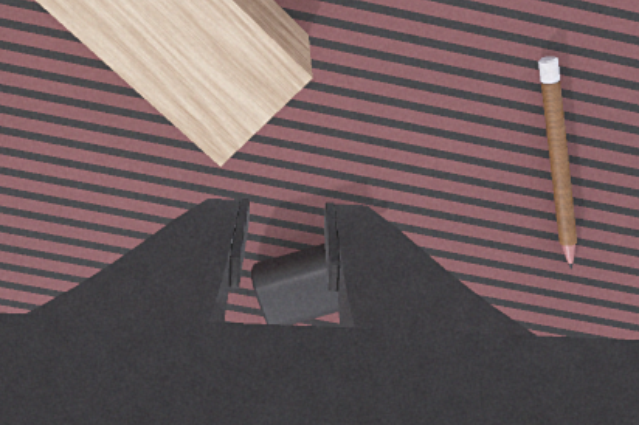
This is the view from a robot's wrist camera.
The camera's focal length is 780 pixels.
* **left or right from the fingertips to the pen at (559, 155):** right
* **left or right from the fingertips to the point at (321, 8):** right
* **the charger at (293, 287) from gripper fingertips (centimeters):** 26
* **the pen at (559, 155) offset from the fingertips along pointing direction (centimeters):** 24
* **the point at (321, 8) depth estimate (centimeters):** 39
